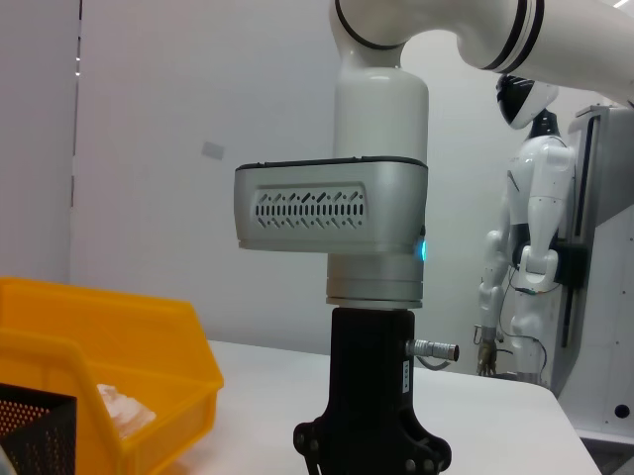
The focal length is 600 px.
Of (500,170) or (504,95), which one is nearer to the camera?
(504,95)

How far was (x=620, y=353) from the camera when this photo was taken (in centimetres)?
200.5

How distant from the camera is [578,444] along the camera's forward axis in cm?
57.2

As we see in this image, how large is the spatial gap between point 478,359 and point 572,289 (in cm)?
59.7

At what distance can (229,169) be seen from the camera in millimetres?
829

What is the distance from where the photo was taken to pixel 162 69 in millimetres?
826

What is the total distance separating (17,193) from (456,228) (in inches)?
79.72

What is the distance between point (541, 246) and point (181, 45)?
4.200 feet

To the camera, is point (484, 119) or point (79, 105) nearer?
point (79, 105)

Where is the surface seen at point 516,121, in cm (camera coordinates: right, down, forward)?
(65.8, -37.9, 193.9)

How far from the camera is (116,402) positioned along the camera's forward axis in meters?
0.458

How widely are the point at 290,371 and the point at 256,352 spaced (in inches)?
3.13

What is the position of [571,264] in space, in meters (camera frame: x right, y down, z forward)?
(0.810, 0.078, 1.892)

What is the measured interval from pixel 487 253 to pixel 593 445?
0.729 m

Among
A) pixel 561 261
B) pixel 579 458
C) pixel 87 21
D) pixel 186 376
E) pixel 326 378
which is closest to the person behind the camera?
pixel 186 376

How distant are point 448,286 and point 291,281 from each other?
1.818 meters

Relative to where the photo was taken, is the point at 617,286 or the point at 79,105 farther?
the point at 617,286

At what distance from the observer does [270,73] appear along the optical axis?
813 mm

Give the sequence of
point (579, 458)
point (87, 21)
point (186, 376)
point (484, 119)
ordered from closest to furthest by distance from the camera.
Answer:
1. point (186, 376)
2. point (579, 458)
3. point (87, 21)
4. point (484, 119)

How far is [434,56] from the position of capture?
2.440m

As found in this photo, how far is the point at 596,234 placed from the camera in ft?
6.435

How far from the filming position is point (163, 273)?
0.849 m

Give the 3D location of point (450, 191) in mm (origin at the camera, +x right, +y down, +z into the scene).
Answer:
(578, -200, 2497)
